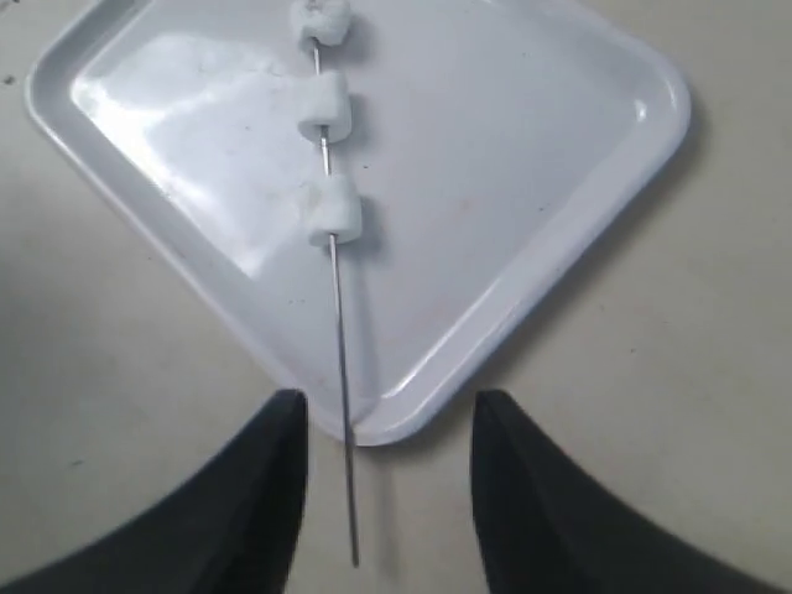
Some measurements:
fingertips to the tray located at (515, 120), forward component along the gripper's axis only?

15.6 cm

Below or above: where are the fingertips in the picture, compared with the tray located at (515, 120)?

Below

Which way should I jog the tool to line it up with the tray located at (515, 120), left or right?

Right

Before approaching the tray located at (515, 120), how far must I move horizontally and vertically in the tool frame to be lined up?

5.2 cm right and 4.2 cm up

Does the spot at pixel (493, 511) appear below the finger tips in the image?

Yes

